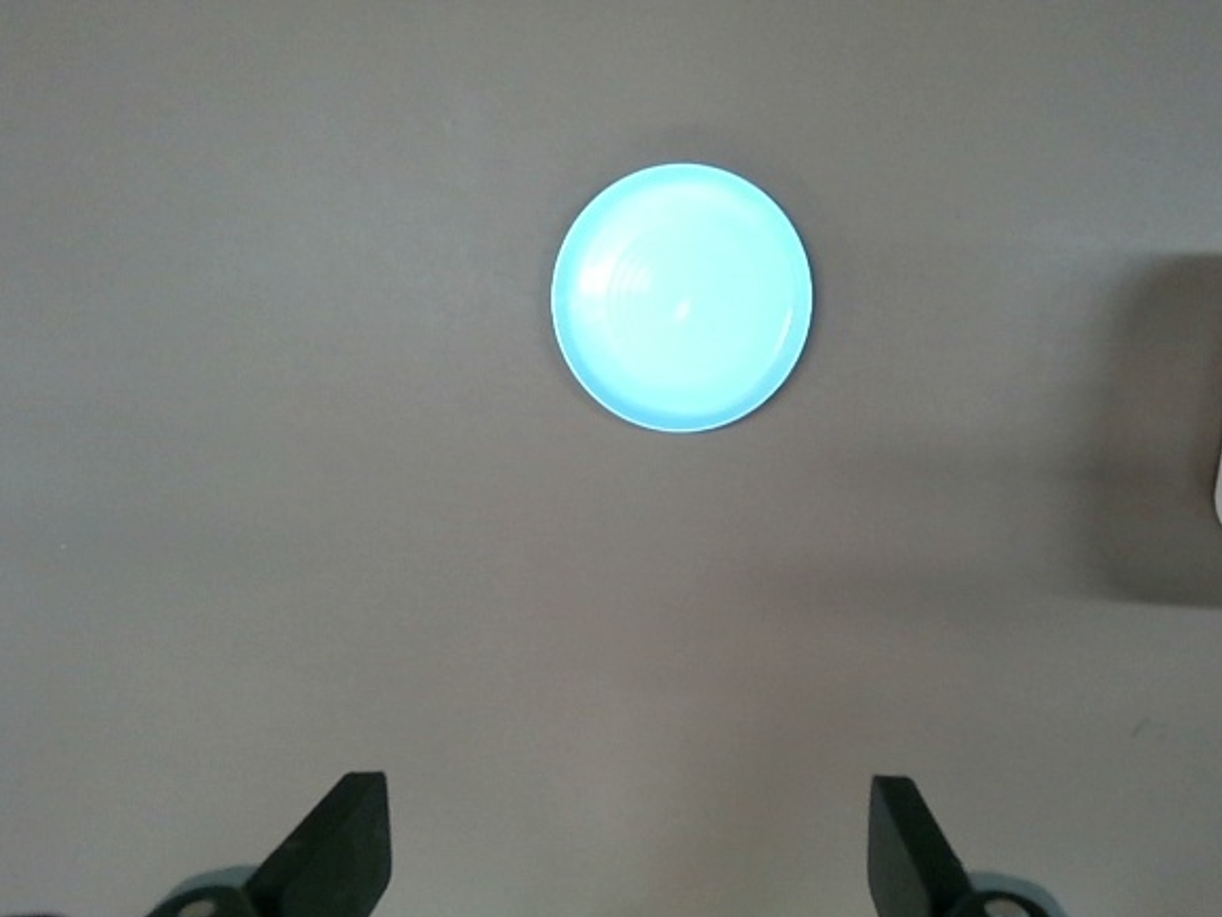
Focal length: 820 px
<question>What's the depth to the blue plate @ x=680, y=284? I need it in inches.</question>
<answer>23.0</answer>
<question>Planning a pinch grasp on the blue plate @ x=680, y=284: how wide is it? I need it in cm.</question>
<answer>18.5</answer>
